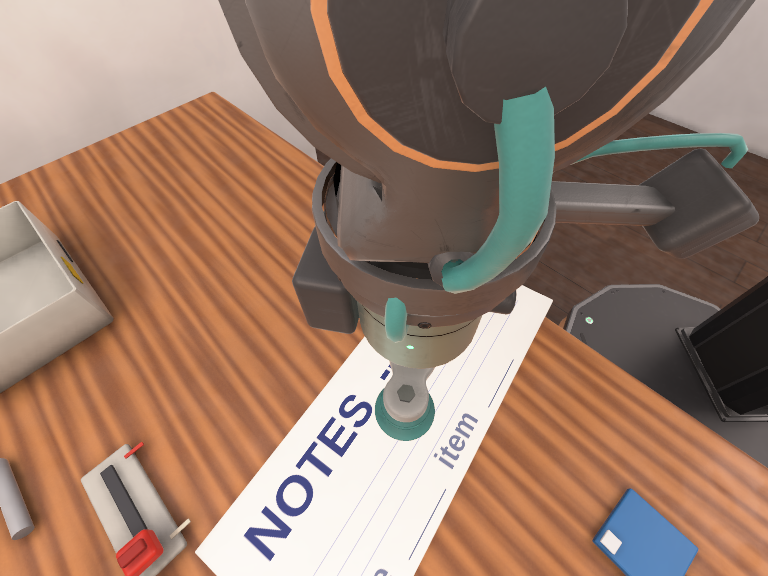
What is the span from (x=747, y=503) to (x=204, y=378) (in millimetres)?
591

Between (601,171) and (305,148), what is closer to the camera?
(305,148)

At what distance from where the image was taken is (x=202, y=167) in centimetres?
67.7

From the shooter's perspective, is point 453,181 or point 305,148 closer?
point 453,181

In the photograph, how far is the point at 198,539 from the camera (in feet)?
1.177

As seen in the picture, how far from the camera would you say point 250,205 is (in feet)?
2.031

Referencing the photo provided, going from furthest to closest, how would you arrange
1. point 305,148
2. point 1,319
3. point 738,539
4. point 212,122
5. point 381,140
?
point 305,148
point 212,122
point 1,319
point 738,539
point 381,140

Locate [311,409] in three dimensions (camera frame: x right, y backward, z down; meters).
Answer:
(-0.083, -0.425, 0.139)

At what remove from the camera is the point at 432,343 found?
0.434ft

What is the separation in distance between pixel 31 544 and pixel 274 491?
23.2 cm

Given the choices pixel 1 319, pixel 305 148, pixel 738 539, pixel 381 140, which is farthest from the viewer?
pixel 305 148

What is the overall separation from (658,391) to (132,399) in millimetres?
1095

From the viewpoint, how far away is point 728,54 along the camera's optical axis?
1.697m

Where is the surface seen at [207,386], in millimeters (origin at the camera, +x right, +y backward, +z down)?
(-210, -444, 117)

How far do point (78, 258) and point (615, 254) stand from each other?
5.493 feet

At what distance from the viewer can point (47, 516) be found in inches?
14.62

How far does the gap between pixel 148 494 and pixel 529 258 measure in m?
0.446

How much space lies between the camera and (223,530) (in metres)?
0.361

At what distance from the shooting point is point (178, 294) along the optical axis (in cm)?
52.0

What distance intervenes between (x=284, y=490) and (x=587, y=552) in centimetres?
29.6

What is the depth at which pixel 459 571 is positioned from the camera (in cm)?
34.2

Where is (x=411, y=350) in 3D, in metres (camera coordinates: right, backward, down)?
(0.010, -0.138, 0.023)

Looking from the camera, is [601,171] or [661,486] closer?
[661,486]
